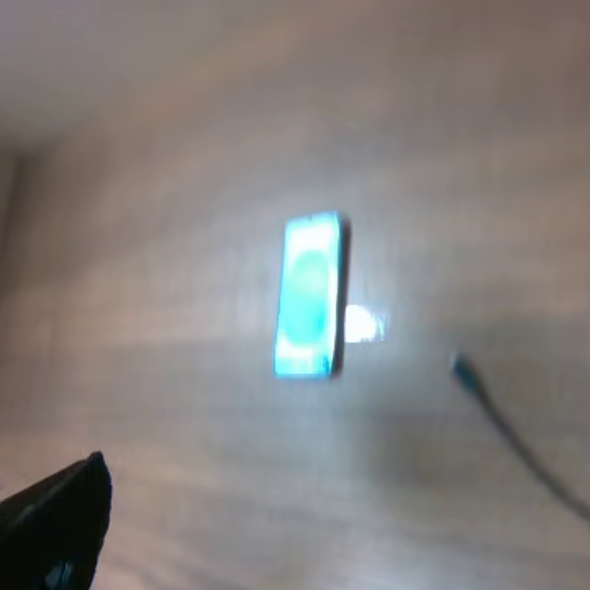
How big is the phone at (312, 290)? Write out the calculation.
Physical span ≈ 15.1 cm
Edges: (306, 377), (318, 214)
Span in pixels = √((318 − 306)² + (377 − 214)²) = 163 px
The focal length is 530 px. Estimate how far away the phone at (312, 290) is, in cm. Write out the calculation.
Depth = focal length × physical span ÷ span in pixels = 530 × 15.1 ÷ 163 = 49.1 cm
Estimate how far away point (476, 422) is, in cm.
37.9
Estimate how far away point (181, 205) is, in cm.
63.2
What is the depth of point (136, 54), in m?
0.729
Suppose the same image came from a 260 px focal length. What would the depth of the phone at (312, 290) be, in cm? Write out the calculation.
Depth = focal length × physical span ÷ span in pixels = 260 × 15.1 ÷ 163 = 24.1 cm
